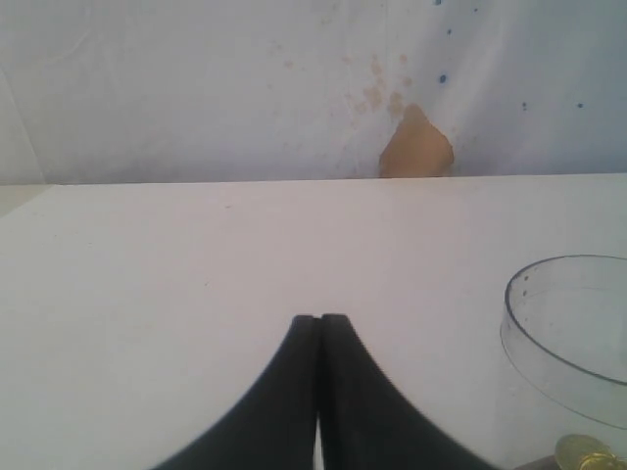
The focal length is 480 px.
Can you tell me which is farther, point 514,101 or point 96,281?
point 514,101

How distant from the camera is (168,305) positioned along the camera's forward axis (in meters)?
0.386

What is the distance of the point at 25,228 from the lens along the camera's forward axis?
0.526m

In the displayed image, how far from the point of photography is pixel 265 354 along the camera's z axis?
0.331 m

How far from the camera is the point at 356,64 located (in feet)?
1.852

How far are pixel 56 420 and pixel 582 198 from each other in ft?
1.728

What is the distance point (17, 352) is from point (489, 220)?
1.401ft

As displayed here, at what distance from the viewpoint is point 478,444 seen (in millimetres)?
266

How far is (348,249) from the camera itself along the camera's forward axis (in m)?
0.454

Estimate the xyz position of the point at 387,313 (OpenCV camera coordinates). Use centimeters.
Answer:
(5.8, 7.6, 36.7)

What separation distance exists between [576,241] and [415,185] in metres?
0.190

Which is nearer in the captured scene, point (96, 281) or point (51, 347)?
point (51, 347)

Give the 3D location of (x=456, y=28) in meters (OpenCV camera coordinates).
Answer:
(0.160, -0.204, 0.537)

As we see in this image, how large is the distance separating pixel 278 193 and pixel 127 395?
31.8 centimetres

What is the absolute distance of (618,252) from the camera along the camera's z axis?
42.9 cm

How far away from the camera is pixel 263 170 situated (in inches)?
25.35

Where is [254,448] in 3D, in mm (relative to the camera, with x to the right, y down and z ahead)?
(-7, 31, 63)

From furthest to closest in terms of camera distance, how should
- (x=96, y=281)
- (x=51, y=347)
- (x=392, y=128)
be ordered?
(x=392, y=128), (x=96, y=281), (x=51, y=347)

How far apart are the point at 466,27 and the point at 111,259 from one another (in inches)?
17.48

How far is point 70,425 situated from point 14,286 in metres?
0.186

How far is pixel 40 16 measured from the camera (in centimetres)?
55.6

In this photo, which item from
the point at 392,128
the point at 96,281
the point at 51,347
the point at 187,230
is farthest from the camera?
the point at 392,128

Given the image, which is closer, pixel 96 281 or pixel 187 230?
pixel 96 281
